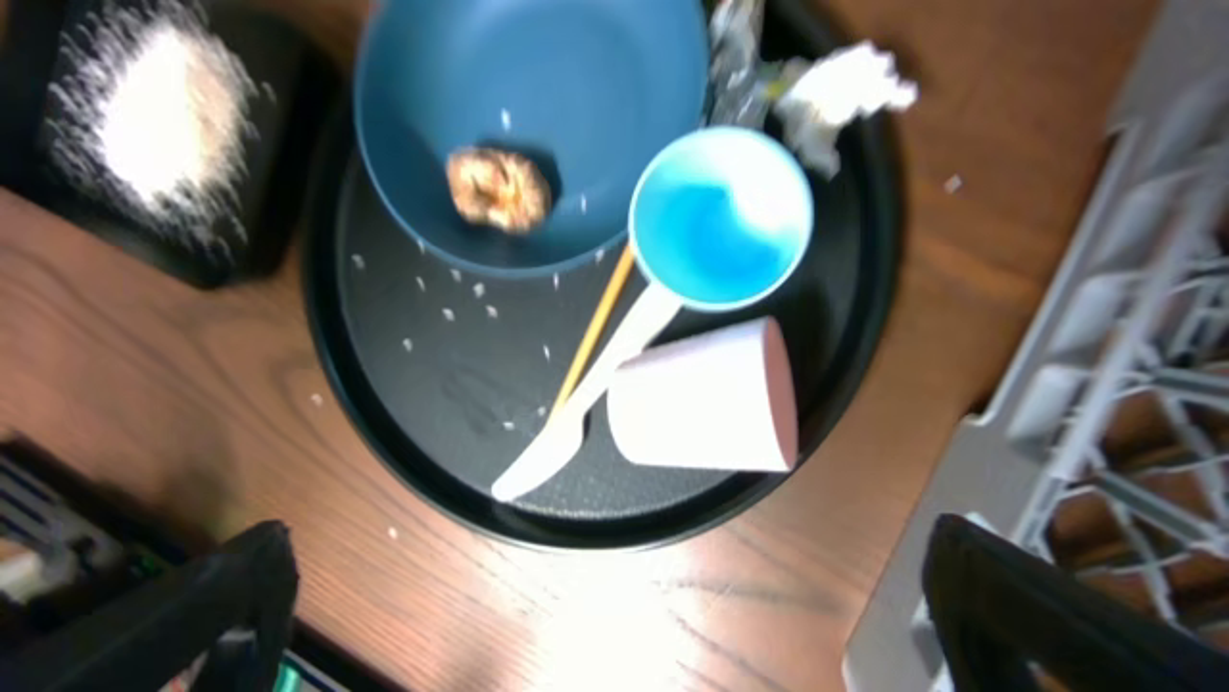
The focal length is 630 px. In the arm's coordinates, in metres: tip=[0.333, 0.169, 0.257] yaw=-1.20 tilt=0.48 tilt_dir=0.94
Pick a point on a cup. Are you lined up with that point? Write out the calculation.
Cup: pixel (701, 412)
Going straight down, the gripper lands at: (726, 408)
Gap right in the image ≈ -0.012 m
Gap up in the image ≈ -0.003 m
Image right, in the arm's axes = (cos(yaw), sin(yaw)) = (cos(-1.20), sin(-1.20)) = (0.362, -0.932)
Image up, in the arm's axes = (-sin(yaw), cos(yaw)) = (0.932, 0.362)
Move = gap right × image right + gap up × image up = -0.012 × (0.362, -0.932) + (-0.003) × (0.932, 0.362) = (-0.007, 0.010) m
New position = tip + move = (0.333, 0.169) + (-0.007, 0.010) = (0.326, 0.179) m
Distance to move = √((-0.007)² + 0.010²) = 0.012 m
Lined up (within 0.02 m)? 0.012 < 0.02, so yes
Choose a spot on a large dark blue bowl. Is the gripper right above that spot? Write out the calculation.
Large dark blue bowl: pixel (561, 79)
Going straight down, the gripper lands at: (726, 408)
Gap right in the image ≈ -0.105 m
Gap up in the image ≈ 0.183 m
Image right, in the arm's axes = (cos(yaw), sin(yaw)) = (cos(-1.20), sin(-1.20)) = (0.362, -0.932)
Image up, in the arm's axes = (-sin(yaw), cos(yaw)) = (0.932, 0.362)
Move = gap right × image right + gap up × image up = -0.105 × (0.362, -0.932) + 0.183 × (0.932, 0.362) = (0.133, 0.164) m
New position = tip + move = (0.333, 0.169) + (0.133, 0.164) = (0.466, 0.333) m
Distance to move = √(0.133² + 0.164²) = 0.211 m
Lined up (within 0.02 m)? 0.211 ≥ 0.02, so no
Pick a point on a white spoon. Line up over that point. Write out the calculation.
White spoon: pixel (557, 443)
Going straight down, the gripper lands at: (726, 408)
Gap right in the image ≈ -0.107 m
Gap up in the image ≈ -0.035 m
Image right, in the arm's axes = (cos(yaw), sin(yaw)) = (cos(-1.20), sin(-1.20)) = (0.362, -0.932)
Image up, in the arm's axes = (-sin(yaw), cos(yaw)) = (0.932, 0.362)
Move = gap right × image right + gap up × image up = -0.107 × (0.362, -0.932) + (-0.035) × (0.932, 0.362) = (-0.071, 0.087) m
New position = tip + move = (0.333, 0.169) + (-0.071, 0.087) = (0.262, 0.256) m
Distance to move = √((-0.071)² + 0.087²) = 0.112 m
Already lined up (within 0.02 m)? 0.112 ≥ 0.02, so no
